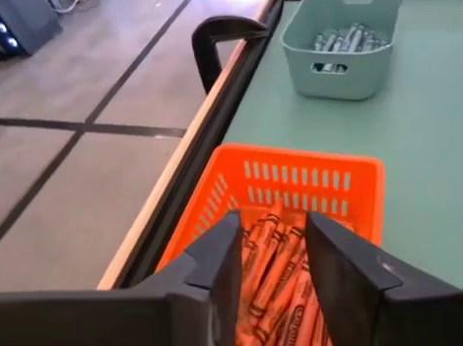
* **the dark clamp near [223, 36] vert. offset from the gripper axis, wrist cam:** Up by 8.3 cm
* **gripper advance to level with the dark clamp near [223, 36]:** 39.9 cm
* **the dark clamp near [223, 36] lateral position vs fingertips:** Left by 4.2 cm
